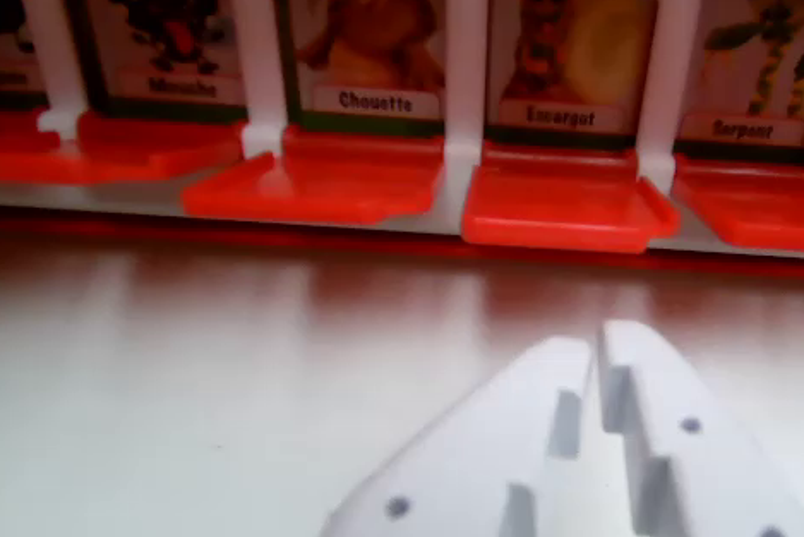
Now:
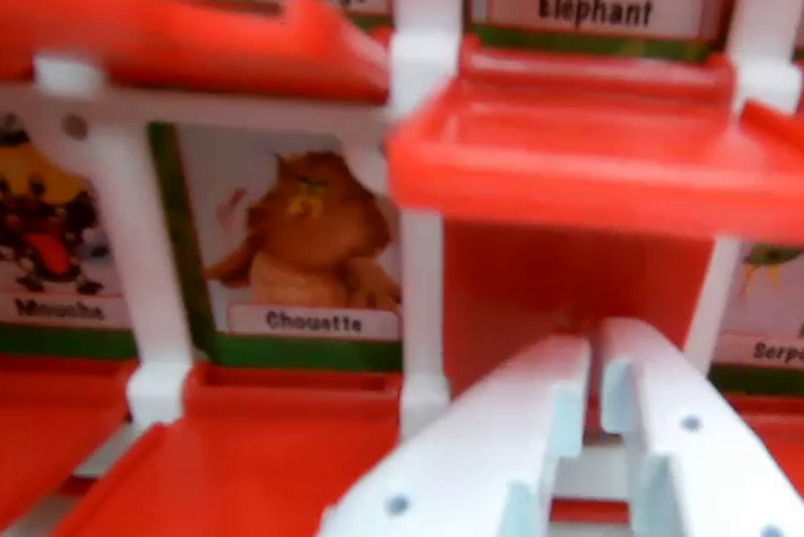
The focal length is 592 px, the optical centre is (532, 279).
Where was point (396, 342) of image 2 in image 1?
[438, 119]
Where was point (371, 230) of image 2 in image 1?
[422, 19]
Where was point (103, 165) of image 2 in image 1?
out of view
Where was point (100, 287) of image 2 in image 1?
[215, 67]
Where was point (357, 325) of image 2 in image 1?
[408, 105]
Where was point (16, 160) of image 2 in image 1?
out of view
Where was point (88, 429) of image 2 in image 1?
[220, 152]
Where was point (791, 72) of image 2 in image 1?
out of view
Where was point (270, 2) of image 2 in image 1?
out of view
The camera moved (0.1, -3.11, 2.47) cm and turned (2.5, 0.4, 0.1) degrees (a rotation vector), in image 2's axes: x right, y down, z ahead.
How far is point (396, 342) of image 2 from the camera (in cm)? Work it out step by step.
Same point in image 1: (438, 119)
Lens distortion: small
Without the rotation = (438, 119) rotated by (-2.5, -0.4, -0.1) degrees = (435, 146)
Shift in y = 146 - 342 = -196 px
Pixels from centre = 146 - 279 = -133 px
Depth = (focal length * move down - pixels from centre * move ahead) / shift = (592 * (-3.11) - (-133) * 2.47) / (-196) = (-1841.12 - (-328.51)) / (-196) = -1512.61 / (-196) = 7.7 cm
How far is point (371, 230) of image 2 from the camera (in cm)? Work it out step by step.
Same point in image 1: (422, 19)
Lens distortion: small
Without the rotation = (422, 19) rotated by (-2.5, -0.4, -0.1) degrees = (419, 49)
Shift in y = 49 - 230 = -181 px
Pixels from centre = 49 - 279 = -230 px
Depth = (focal length * move down - pixels from centre * move ahead) / shift = (592 * (-3.11) - (-230) * 2.47) / (-181) = (-1841.12 - (-568.1)) / (-181) = -1273.02 / (-181) = 7.0 cm
